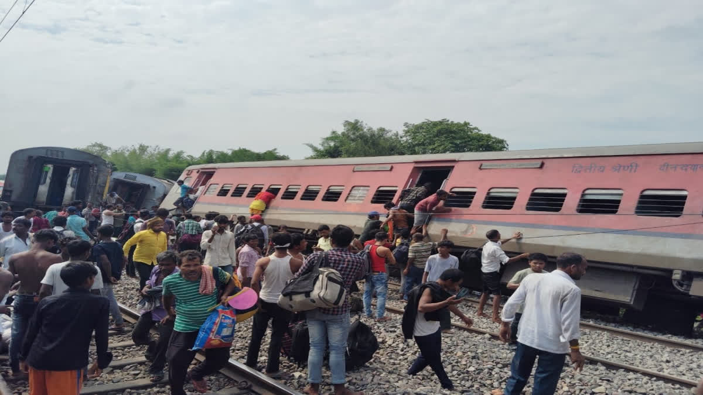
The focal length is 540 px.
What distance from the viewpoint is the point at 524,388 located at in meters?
5.85

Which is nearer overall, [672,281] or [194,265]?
[194,265]

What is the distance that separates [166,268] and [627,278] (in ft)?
24.4

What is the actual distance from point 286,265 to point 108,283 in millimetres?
2948

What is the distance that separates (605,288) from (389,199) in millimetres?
5408

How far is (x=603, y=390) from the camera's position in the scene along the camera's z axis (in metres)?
5.75

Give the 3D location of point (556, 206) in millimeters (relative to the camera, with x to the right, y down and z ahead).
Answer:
(3934, 168, 10328)

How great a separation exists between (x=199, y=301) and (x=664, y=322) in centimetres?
852

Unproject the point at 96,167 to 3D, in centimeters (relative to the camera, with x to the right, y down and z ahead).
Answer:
(-976, -114, 2062)

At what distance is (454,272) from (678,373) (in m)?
3.48

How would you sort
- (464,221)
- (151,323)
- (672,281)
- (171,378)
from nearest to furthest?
1. (171,378)
2. (151,323)
3. (672,281)
4. (464,221)

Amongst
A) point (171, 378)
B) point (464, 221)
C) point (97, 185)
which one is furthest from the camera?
point (97, 185)

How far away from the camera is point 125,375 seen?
237 inches

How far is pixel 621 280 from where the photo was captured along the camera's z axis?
9203 millimetres

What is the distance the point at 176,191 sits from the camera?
72.2 feet

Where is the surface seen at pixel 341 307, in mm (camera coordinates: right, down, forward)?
(-99, 1067, 5223)

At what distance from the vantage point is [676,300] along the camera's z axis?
9.55 meters

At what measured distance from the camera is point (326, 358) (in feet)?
21.1

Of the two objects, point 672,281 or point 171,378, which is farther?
point 672,281

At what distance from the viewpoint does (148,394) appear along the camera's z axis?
553 centimetres

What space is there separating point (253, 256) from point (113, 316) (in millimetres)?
2293

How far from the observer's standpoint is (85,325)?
423cm
